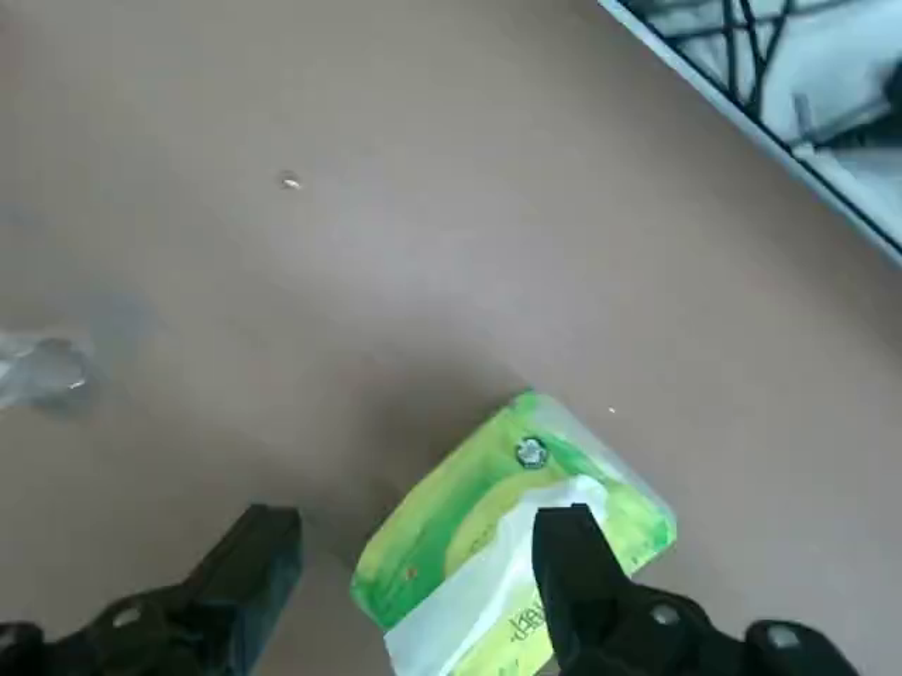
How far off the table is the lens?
30.3 cm
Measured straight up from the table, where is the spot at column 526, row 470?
5.7 cm
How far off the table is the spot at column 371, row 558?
4.4 cm
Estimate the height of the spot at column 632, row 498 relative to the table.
5.8 cm
